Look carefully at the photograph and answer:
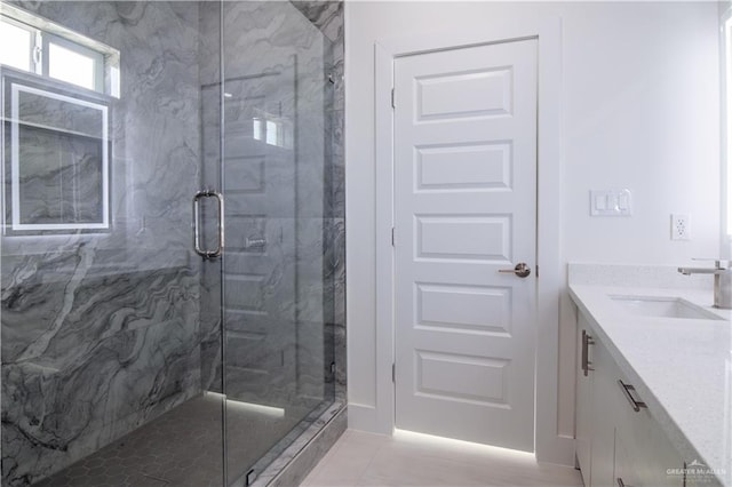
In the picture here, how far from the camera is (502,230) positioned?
2.06m

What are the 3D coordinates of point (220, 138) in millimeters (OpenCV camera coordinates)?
(-788, -566, 2211)

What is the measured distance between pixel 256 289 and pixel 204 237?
51 centimetres

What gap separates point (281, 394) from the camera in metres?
2.15

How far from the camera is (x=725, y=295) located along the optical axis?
136 centimetres

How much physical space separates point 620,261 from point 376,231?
1.19m

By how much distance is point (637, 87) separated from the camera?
187 cm

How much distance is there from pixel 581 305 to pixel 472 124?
1.05 meters

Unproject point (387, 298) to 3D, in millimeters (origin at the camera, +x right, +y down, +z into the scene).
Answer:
(117, 307, 2268)

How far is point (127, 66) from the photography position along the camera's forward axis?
2.19 metres

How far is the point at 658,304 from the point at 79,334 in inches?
101

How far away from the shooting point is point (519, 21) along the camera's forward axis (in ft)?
6.57

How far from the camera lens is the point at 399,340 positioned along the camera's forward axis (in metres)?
2.27

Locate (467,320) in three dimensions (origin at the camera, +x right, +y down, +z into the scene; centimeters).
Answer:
(53, 40, 214)

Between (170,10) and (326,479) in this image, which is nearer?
(326,479)

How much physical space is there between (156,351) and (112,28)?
1753mm

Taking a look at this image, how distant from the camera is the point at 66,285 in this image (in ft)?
6.16

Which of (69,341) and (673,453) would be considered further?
(69,341)

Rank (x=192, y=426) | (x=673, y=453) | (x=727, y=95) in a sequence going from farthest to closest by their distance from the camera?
1. (x=192, y=426)
2. (x=727, y=95)
3. (x=673, y=453)

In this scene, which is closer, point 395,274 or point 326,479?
point 326,479

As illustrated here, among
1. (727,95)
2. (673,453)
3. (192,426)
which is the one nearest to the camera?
(673,453)

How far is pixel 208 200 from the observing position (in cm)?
233

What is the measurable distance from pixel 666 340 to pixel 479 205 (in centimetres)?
121
